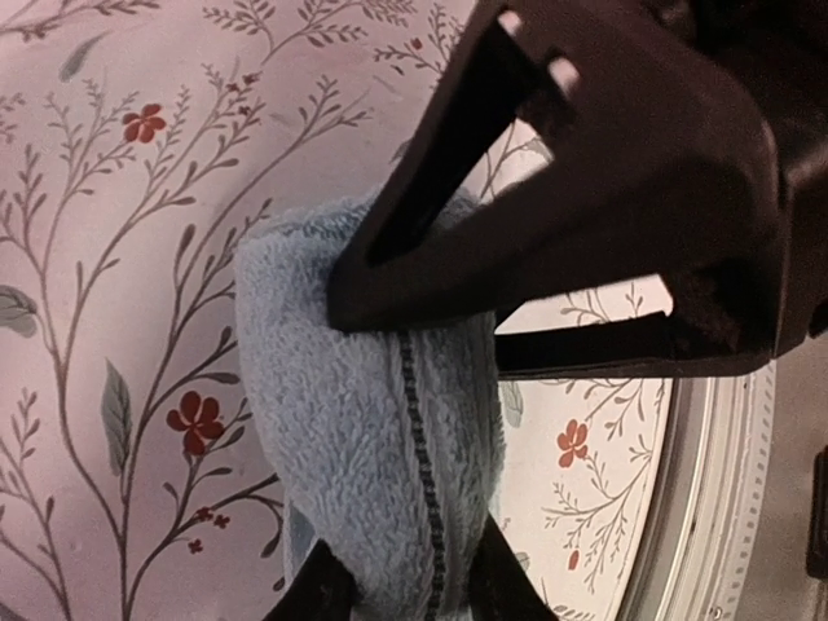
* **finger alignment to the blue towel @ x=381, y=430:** left 0.5 centimeters; up 3.9 centimeters
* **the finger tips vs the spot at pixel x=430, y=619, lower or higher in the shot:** higher
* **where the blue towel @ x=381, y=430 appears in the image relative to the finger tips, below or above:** above
